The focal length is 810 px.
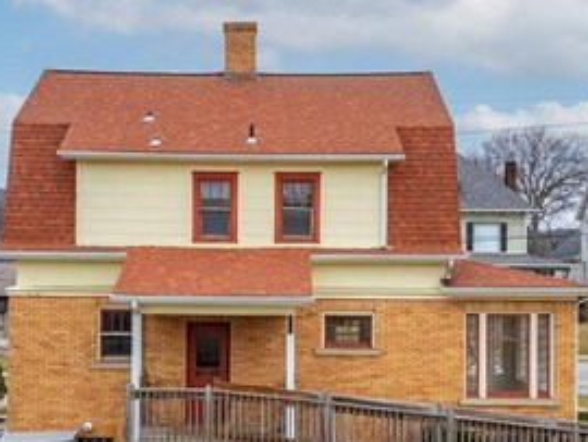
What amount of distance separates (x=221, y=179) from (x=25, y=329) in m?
4.60

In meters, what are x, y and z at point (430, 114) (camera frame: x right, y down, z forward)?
(2.85, -2.22, 17.33)

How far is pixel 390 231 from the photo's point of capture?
51.2 ft

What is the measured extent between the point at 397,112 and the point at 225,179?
13.9ft

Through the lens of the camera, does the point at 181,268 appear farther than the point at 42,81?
No

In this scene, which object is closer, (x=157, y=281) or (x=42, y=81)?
(x=157, y=281)

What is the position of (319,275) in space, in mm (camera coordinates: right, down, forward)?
(461, 1034, 15131)

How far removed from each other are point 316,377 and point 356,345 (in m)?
0.96

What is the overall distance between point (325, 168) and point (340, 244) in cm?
149

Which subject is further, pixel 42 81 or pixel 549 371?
pixel 42 81

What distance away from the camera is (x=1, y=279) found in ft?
135

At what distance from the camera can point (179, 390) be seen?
12.7 meters

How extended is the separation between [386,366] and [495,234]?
1038 inches

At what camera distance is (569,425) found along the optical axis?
11.8m

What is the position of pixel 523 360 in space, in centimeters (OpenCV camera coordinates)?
(429, 262, 1512)

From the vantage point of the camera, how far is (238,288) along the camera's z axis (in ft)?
44.4

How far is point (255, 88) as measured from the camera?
59.6 feet

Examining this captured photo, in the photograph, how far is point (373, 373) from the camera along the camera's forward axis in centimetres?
1476

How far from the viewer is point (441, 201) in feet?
52.2

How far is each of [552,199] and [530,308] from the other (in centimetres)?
5828

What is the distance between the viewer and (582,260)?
61.3m
